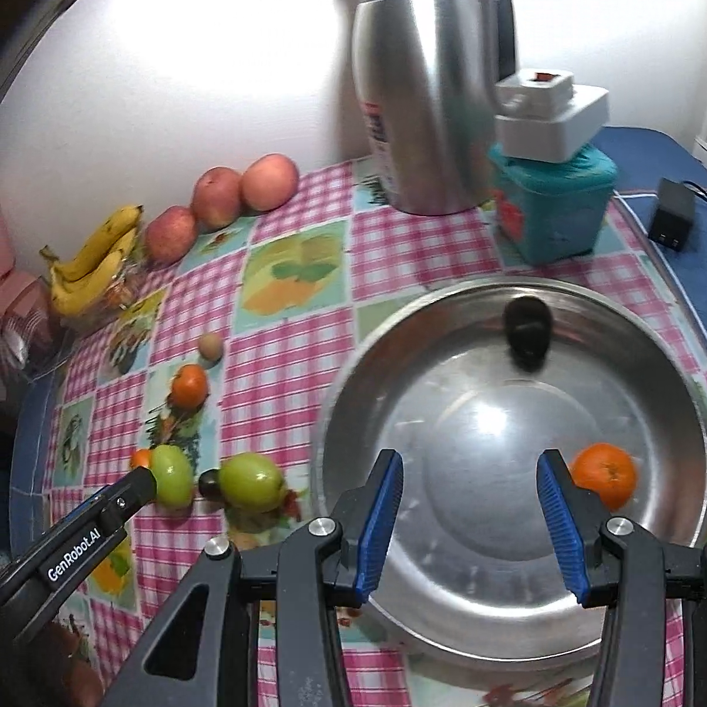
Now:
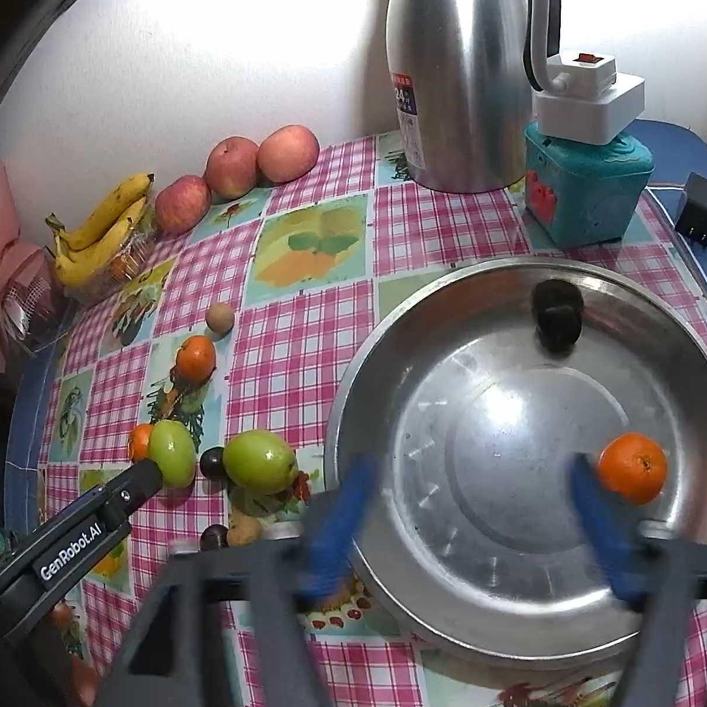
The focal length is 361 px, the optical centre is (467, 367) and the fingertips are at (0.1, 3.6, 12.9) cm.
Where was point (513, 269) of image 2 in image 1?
[484, 289]
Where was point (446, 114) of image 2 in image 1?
[416, 139]
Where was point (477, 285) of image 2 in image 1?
[449, 306]
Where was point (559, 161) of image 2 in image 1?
[522, 181]
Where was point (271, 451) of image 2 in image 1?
[262, 472]
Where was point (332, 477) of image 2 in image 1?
[318, 494]
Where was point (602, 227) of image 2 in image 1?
[570, 242]
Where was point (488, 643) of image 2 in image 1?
[471, 647]
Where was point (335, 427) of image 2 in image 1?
[319, 448]
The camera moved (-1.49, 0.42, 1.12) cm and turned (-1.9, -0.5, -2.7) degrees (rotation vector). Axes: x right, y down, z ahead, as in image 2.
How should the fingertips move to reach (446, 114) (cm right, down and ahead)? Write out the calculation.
In image 1: (416, 139)
Lens distortion: too large to triangulate
Depth by eye ≈ 23.6 cm
Right of the camera ≈ -1.6 cm
Down from the camera ≈ -20.2 cm
From the fingertips = (right, down, depth) − fingertips = (-1.6, -20.2, 23.6) − (0.1, 3.6, 12.9) = (-1.7, -23.8, 10.7) cm
Would the fingertips close on that exact spot? no
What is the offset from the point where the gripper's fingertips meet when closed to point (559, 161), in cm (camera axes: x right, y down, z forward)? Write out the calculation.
In image 1: (522, 181)
Lens distortion: too large to triangulate
Depth by eye ≈ 19.9 cm
Right of the camera ≈ 6.0 cm
Down from the camera ≈ -13.2 cm
From the fingertips = (right, down, depth) − fingertips = (6.0, -13.2, 19.9) − (0.1, 3.6, 12.9) = (5.9, -16.8, 7.0) cm
Would the fingertips close on that exact spot? no
